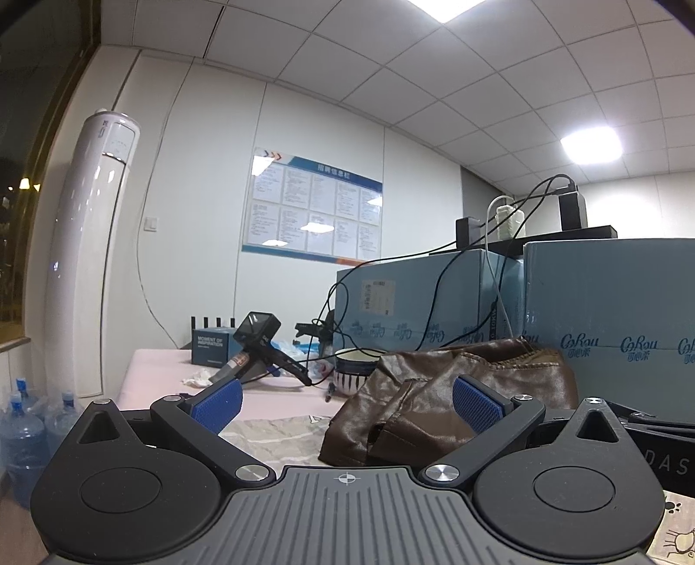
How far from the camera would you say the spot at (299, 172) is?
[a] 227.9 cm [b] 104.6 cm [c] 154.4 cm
a
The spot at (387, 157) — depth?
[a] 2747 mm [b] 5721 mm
a
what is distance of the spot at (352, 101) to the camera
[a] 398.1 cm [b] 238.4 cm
b
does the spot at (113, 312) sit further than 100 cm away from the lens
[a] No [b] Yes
b
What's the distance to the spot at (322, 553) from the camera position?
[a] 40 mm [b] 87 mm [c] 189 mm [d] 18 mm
a
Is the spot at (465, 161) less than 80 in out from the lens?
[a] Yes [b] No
b
